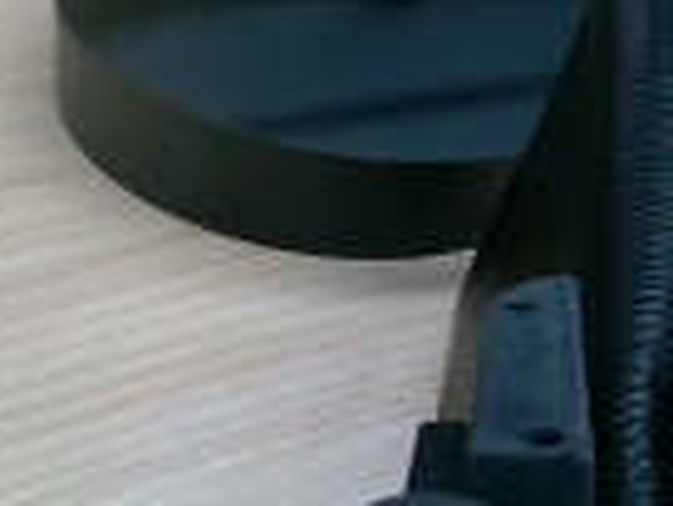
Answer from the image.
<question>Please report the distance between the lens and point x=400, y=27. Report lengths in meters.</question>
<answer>Approximately 0.392 m.</answer>
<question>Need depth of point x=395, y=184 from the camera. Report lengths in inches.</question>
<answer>Approximately 10.4 in.</answer>
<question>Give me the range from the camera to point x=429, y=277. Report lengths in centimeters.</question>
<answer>Approximately 27.5 cm.</answer>
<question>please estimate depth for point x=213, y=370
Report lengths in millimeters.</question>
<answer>Approximately 237 mm.</answer>
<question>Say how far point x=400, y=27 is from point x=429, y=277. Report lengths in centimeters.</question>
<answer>Approximately 14.6 cm.</answer>
